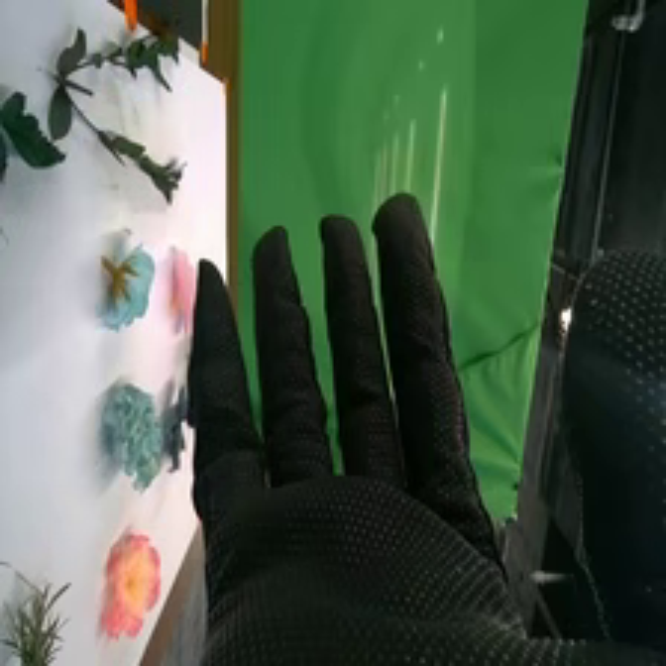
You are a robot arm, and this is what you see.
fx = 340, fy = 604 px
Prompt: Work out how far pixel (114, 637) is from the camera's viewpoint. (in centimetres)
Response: Approx. 24.7 centimetres

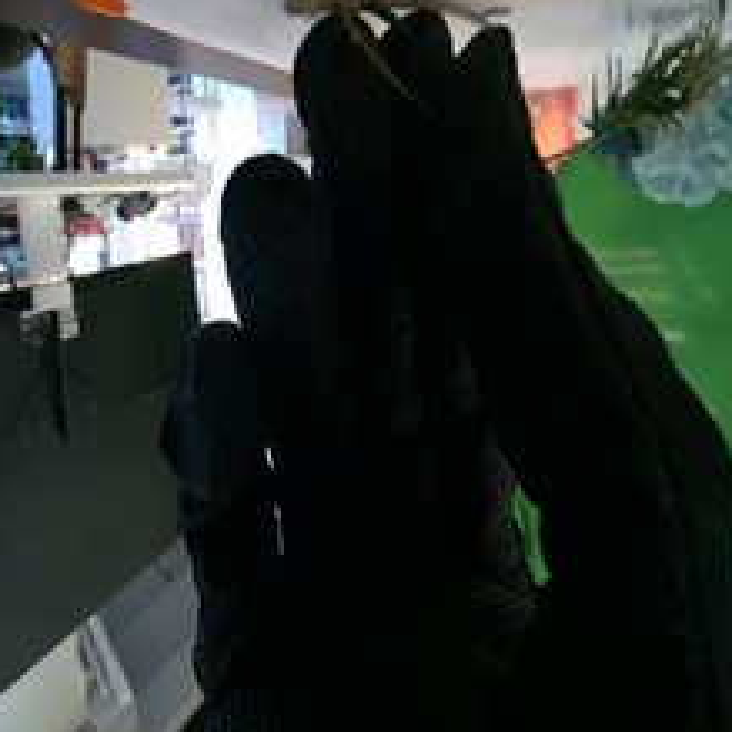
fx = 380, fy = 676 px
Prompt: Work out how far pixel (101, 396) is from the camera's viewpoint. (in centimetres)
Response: Approx. 70.9 centimetres

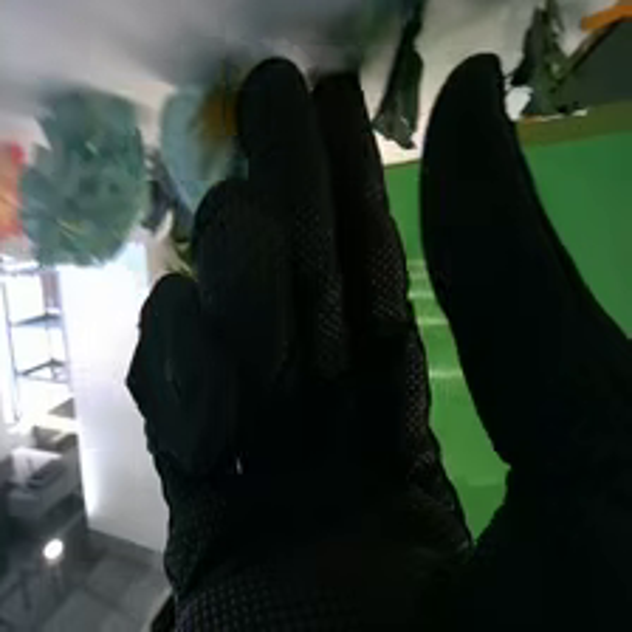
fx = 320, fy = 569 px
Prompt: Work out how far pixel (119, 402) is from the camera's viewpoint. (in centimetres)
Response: Approx. 282.3 centimetres

